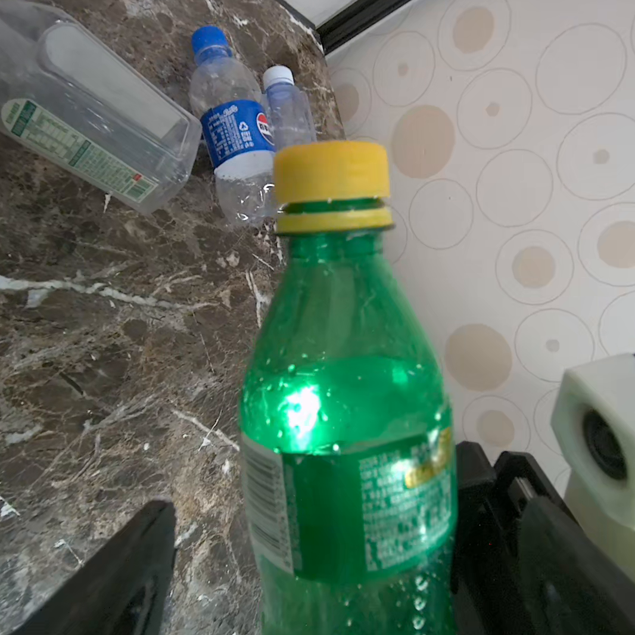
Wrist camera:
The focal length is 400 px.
(1) In the wrist camera image, does the blue-capped Pepsi bottle at [228, 105] need to be moved right or left to be at the yellow cap at [332, 169]?
A: right B: left
Solution: A
(2) The blue-capped Pepsi bottle at [228, 105] is the goal; which way does the yellow cap at [332, 169] move relative to the camera: farther or closer?
A: closer B: farther
Solution: B
